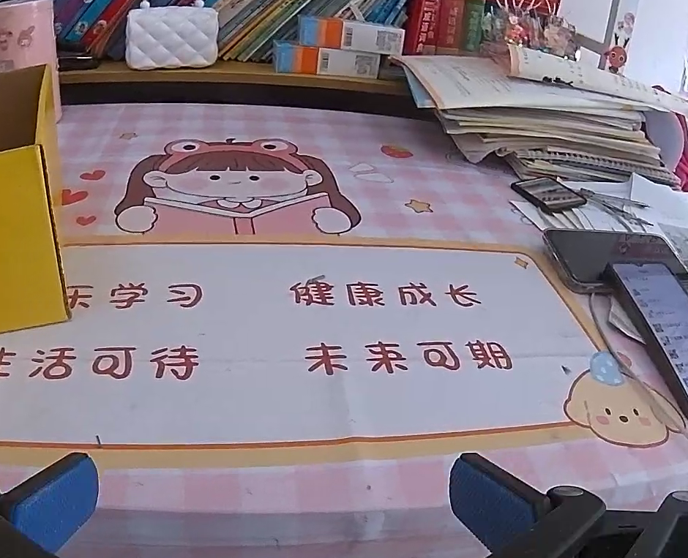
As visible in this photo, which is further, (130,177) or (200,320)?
(130,177)

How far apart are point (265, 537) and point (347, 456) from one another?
5.9cm

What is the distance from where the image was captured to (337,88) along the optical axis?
0.735 meters

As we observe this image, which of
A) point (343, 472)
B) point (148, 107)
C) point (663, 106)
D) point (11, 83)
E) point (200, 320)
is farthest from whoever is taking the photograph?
point (148, 107)

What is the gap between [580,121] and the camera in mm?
583

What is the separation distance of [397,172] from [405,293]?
0.721 feet

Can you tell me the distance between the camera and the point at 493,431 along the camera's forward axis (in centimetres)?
29.4

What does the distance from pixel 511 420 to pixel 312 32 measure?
0.592 m

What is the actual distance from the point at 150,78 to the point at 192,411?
55.5 cm

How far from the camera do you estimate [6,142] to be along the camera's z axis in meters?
0.405

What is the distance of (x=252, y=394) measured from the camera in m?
0.289

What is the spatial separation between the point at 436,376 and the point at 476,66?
46.1 cm

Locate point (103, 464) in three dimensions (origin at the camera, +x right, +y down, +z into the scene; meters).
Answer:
(-0.114, 0.088, 0.234)

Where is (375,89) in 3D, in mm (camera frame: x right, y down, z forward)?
(50, -267, 742)

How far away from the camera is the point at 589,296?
43.2cm

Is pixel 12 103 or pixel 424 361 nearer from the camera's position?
pixel 424 361

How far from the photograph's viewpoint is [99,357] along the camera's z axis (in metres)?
0.289

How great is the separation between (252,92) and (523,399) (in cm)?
57.5

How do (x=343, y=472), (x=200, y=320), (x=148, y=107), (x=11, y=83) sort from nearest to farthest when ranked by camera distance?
(x=343, y=472) < (x=200, y=320) < (x=11, y=83) < (x=148, y=107)

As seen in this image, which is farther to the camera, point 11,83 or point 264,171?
point 264,171

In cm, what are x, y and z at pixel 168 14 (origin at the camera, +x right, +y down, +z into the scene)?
(-21.9, -35.6, 63.9)

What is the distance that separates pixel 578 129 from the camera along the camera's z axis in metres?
0.587

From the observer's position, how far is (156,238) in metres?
0.402
